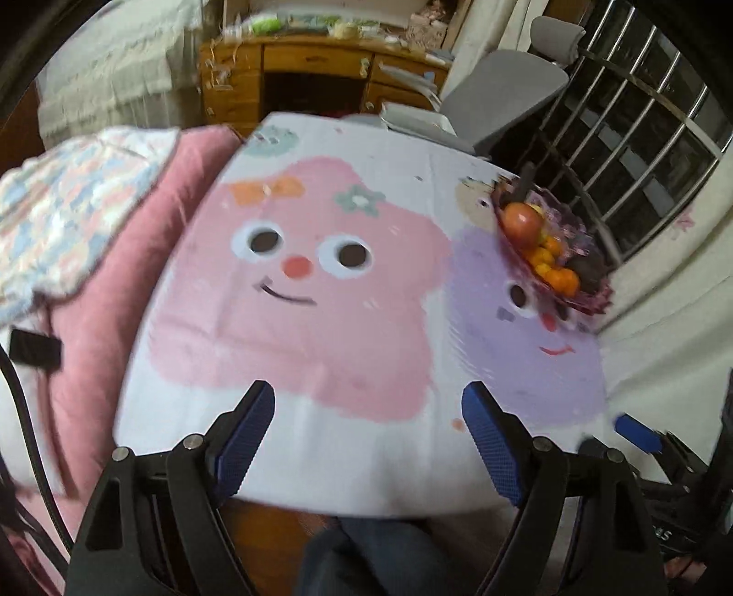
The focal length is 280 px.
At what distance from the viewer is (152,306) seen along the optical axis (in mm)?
263

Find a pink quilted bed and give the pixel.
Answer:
(115, 284)

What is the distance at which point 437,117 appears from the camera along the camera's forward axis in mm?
841

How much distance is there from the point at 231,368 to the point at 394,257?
23.4 centimetres

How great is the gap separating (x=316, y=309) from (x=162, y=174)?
1.967ft

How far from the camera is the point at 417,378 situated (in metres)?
0.290

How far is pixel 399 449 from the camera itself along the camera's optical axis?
0.830 ft

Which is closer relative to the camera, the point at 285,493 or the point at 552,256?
the point at 285,493

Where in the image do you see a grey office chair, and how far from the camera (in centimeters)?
[504,87], 54.0 centimeters

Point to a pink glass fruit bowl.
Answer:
[591,298]

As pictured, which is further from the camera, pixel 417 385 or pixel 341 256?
pixel 341 256

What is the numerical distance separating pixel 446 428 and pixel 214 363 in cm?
24.9

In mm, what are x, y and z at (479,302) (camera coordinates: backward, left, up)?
(-350, -151, 12)

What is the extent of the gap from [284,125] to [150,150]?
46.6cm

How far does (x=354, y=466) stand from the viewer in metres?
0.238

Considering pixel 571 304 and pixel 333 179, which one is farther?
pixel 333 179

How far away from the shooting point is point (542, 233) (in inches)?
14.59

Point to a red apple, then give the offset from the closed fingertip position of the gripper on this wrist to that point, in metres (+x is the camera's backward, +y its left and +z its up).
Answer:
(520, 223), offset (-0.202, -0.214, 0.155)

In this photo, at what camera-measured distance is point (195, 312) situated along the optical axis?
0.272 metres

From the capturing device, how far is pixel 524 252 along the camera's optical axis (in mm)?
368

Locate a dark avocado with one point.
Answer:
(589,268)

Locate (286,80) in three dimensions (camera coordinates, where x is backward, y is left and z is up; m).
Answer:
(-1.150, 0.443, 1.306)
